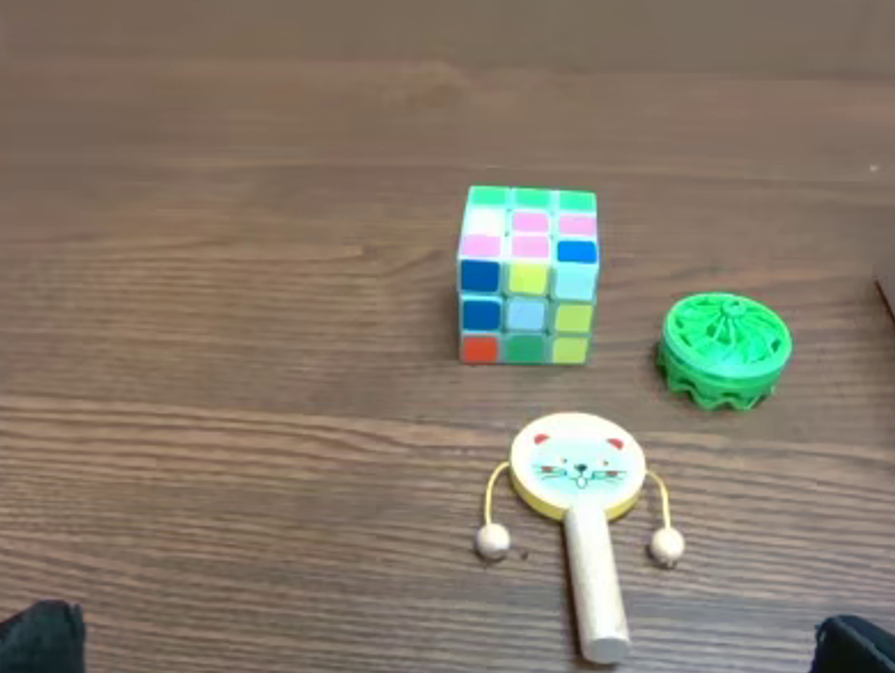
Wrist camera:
which direction does the pastel puzzle cube at (531, 272) need to be dragged to reach the green round toy at (726, 350), right or left?
Options: right | left
right

is the green round toy at (726, 350) less than 3 cm across
Options: Yes | No
No

To bring the green round toy at (726, 350) to the small cat-face rattle drum at (581, 494), is the motion to the right or to the left in the image?
Options: left | right
left

